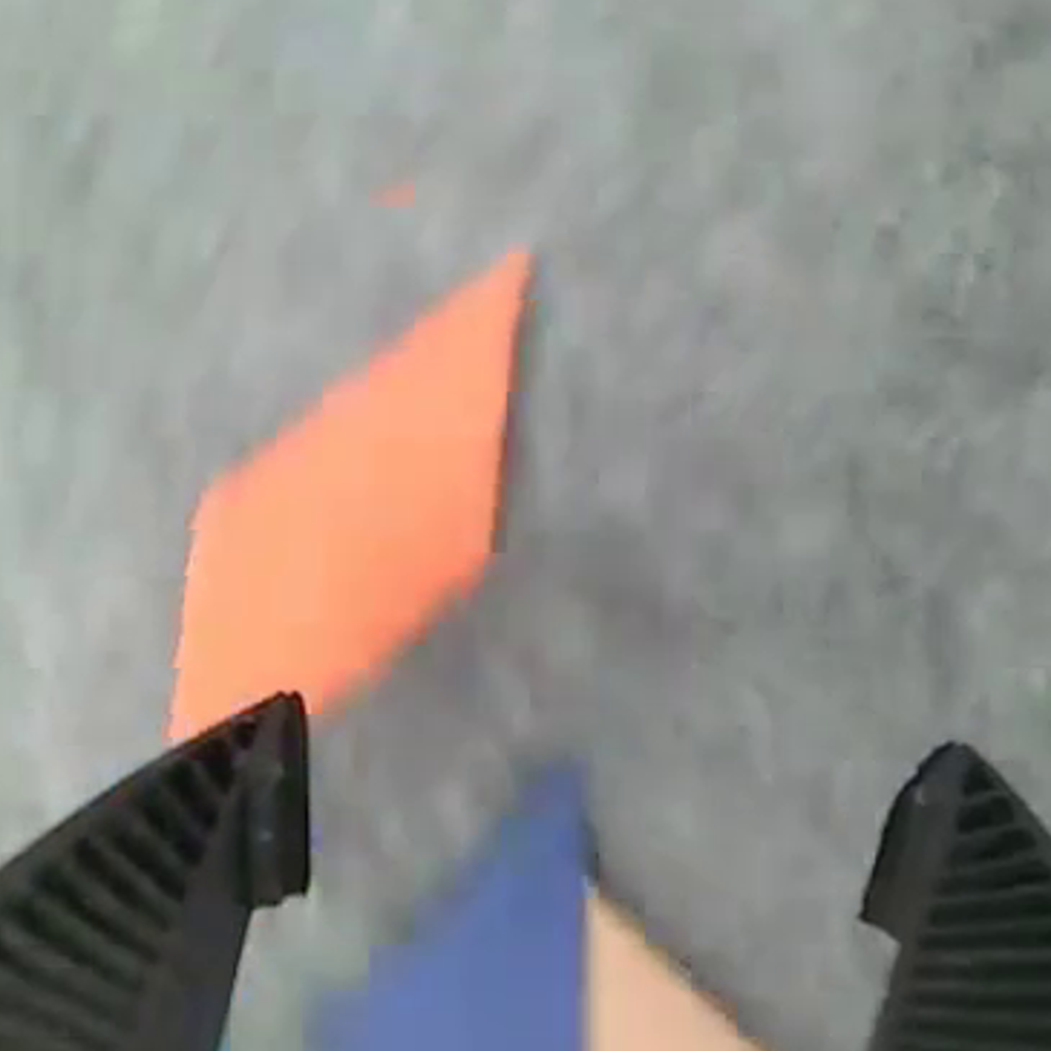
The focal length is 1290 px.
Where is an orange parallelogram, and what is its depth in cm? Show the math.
Pixel: (355, 502)
Opposite edges: (290, 423), (443, 611)
Span in the image = √((443 − 290)² + (611 − 423)²) = 242 px
Physical span ≈ 2.9 cm
Distance = focal length × physical span ÷ span in the image = 1290 × 2.9 ÷ 242 = 15.5 cm
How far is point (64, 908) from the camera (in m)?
0.096
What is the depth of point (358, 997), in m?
0.156
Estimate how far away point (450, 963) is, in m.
0.153
